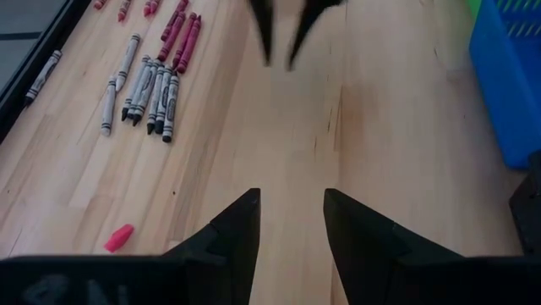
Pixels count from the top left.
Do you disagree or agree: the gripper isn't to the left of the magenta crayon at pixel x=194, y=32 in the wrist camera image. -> agree
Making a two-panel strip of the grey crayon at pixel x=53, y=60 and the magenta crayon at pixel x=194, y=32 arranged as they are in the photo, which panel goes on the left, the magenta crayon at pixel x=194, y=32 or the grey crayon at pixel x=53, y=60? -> the grey crayon
